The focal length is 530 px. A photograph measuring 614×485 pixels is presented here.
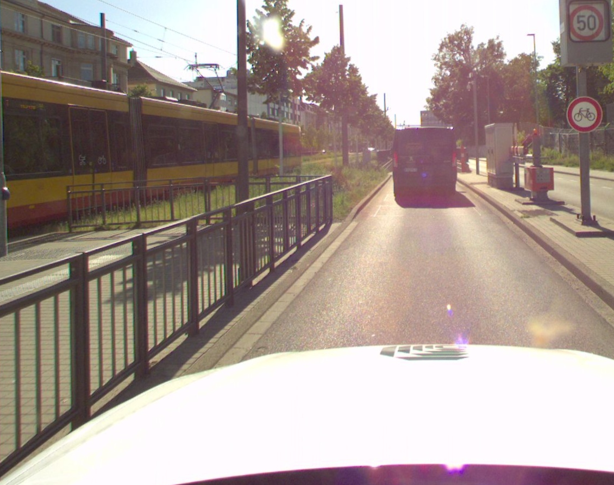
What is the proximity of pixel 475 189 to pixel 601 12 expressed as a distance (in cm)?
989

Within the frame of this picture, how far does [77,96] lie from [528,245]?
432 inches

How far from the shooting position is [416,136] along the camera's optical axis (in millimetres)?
15309

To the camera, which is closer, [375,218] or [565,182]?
[375,218]

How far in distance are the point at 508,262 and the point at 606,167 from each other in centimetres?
2327

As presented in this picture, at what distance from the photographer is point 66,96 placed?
1303cm

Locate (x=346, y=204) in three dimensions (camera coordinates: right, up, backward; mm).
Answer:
(1024, 893, -12871)

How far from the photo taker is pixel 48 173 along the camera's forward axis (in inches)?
492

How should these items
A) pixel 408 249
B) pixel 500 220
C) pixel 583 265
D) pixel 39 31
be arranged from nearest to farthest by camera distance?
pixel 583 265
pixel 408 249
pixel 500 220
pixel 39 31

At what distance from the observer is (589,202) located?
12266 millimetres

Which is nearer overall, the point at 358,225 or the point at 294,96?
the point at 358,225

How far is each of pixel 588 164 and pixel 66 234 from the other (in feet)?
83.5

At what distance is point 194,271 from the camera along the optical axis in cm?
470

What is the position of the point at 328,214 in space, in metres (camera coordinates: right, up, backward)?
(0.49, 0.55, -10.56)

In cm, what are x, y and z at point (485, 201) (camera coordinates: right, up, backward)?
(475, 100, -1337)

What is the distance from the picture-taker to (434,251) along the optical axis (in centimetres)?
735

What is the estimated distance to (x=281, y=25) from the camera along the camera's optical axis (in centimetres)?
1343

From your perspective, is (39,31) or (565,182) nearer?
(565,182)

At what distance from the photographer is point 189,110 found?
63.8 feet

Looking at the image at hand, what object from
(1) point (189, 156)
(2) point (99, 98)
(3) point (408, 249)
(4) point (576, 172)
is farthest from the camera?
(4) point (576, 172)

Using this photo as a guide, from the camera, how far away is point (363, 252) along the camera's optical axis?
7556mm

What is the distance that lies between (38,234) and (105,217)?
1.91 metres

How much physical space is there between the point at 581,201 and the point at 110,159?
12.2 metres
